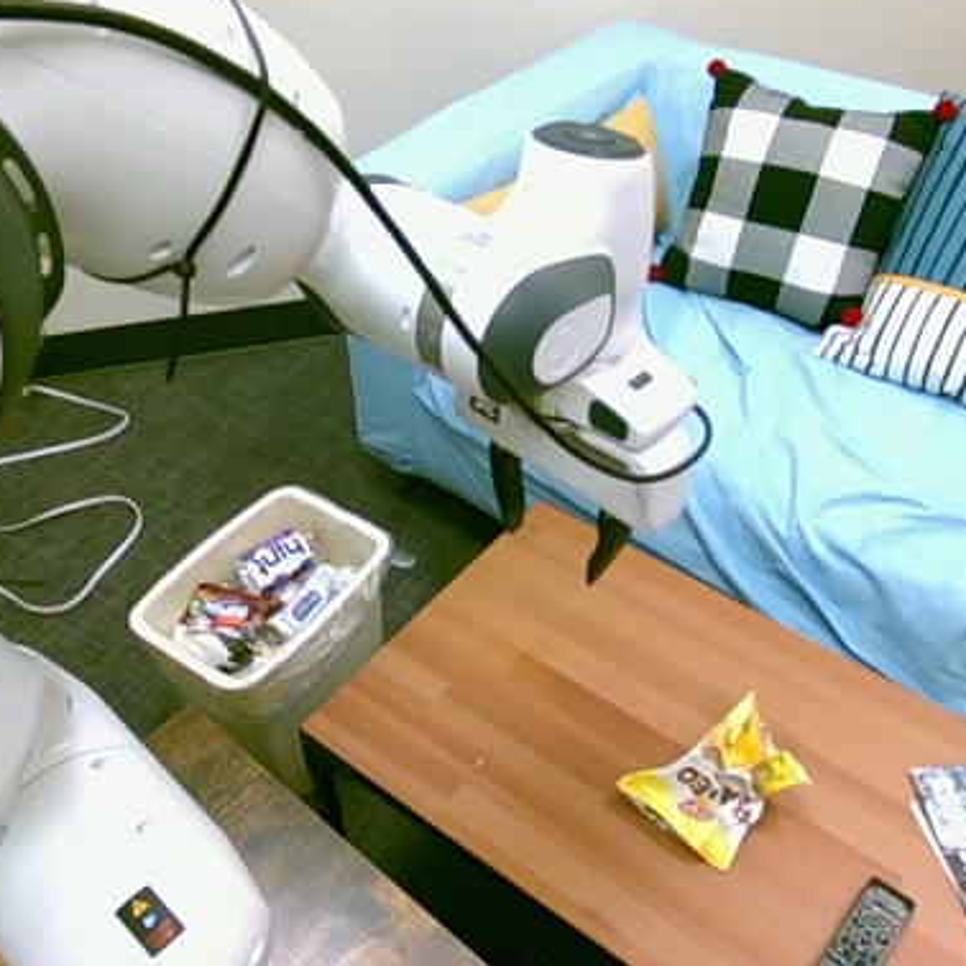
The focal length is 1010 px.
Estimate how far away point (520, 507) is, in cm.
84.0
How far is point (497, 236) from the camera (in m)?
0.563
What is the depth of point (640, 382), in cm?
66.4
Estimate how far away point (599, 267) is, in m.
0.574
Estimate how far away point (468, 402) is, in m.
0.791
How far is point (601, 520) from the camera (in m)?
0.758
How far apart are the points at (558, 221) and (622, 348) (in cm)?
12.2
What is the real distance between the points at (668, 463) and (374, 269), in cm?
23.5
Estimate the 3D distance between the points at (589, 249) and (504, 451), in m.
0.247
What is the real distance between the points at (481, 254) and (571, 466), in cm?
21.9
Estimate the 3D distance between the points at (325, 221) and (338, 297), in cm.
22.8
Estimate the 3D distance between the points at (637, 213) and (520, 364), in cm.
12.3
